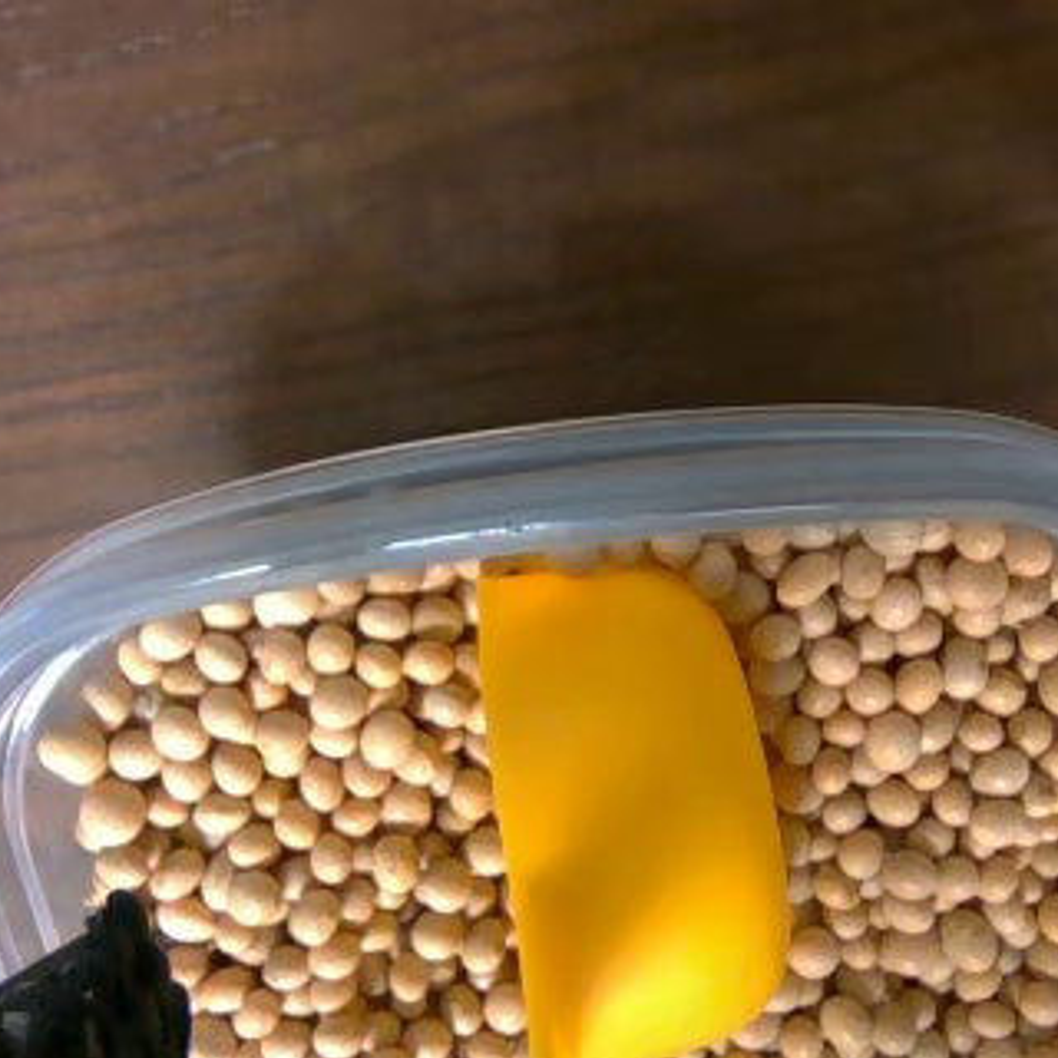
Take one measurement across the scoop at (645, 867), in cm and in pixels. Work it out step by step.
Physical size ≈ 3.4 cm
Edges: (510, 886), (779, 849)
Size in pixels = √((779 − 510)² + (886 − 849)²) = 272 px
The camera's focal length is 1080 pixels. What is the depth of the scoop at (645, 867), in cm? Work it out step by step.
Depth = focal length × physical size / size in pixels = 1080 × 3.4 / 272 = 13.5 cm
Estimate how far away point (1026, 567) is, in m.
0.14
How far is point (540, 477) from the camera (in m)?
0.12
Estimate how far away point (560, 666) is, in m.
0.13
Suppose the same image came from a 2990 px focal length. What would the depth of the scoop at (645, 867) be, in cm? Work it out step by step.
Depth = focal length × physical size / size in pixels = 2990 × 3.4 / 272 = 37.4 cm
